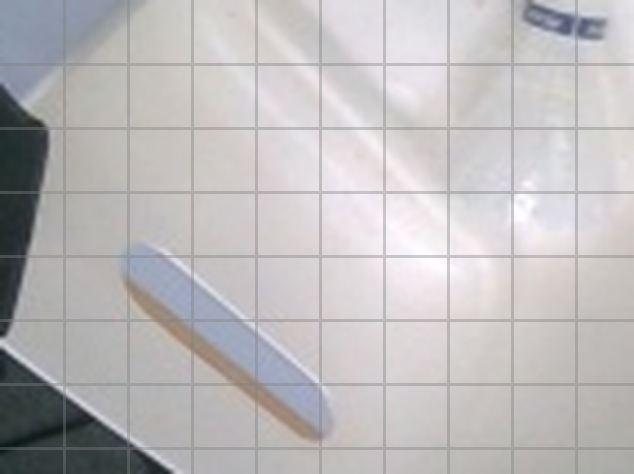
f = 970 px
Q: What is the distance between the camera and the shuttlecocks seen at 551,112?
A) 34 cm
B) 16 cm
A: A)
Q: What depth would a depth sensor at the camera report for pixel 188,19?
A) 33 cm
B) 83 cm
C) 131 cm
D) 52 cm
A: A)
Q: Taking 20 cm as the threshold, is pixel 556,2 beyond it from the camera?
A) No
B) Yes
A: B)
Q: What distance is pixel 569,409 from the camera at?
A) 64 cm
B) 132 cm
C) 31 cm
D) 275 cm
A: C)
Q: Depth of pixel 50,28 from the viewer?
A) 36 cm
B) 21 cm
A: A)
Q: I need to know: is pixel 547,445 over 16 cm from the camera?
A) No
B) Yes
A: B)
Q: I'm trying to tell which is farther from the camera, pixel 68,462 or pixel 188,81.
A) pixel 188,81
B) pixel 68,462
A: B)
